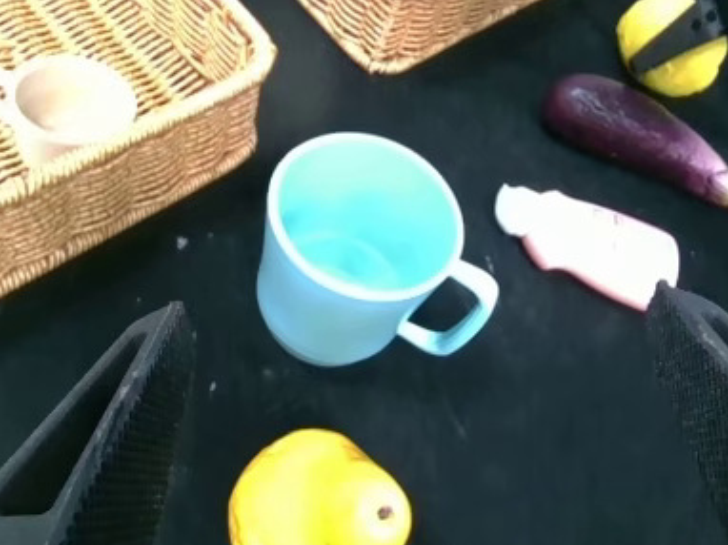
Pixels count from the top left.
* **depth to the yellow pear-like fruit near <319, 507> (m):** 0.223
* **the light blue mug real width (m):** 0.079
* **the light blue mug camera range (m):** 0.311
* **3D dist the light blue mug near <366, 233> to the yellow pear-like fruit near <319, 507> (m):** 0.145
